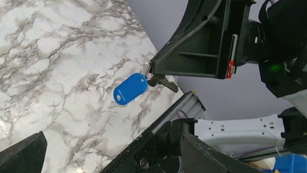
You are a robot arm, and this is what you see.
Project the fingertip-to-blue tag located at [129, 90] vector onto the approach axis: how long is it? In inches, please. Use a full sentence.
The approach depth from the fingertips to the blue tag located at [129, 90] is about 4.0 in.
How far ahead of your fingertips is the small key located at [164, 83], counting only the way the gripper faces? In inches, please. Use a full sentence.
Ignoring sideways offset, the small key located at [164, 83] is ahead of the fingertips along the approach axis by 4.5 in.
Gripper aimed at the small key located at [164, 83], within 2 in? Yes or no?
no
Q: lateral offset of the blue tag located at [129, 90] from the end effector's fingertips. In inches, please. Use a full sentence.
The left/right gap between the gripper fingers and the blue tag located at [129, 90] measures 0.5 in to the right.
